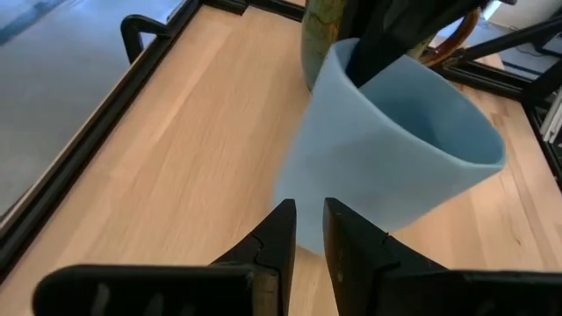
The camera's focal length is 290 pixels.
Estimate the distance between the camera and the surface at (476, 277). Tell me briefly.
Estimated at 0.034 m.

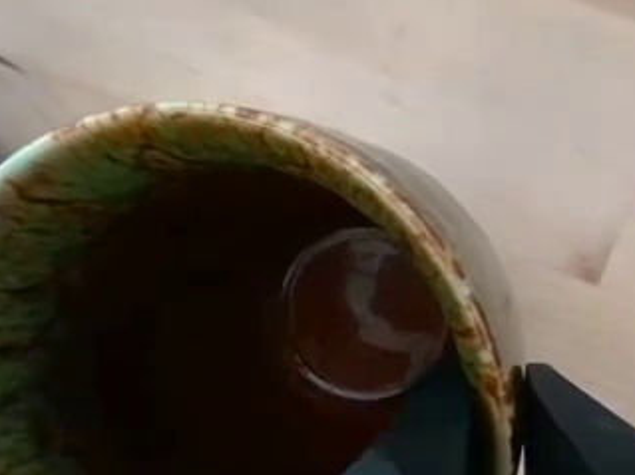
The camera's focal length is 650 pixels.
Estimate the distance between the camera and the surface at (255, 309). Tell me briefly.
Estimated at 0.174 m.

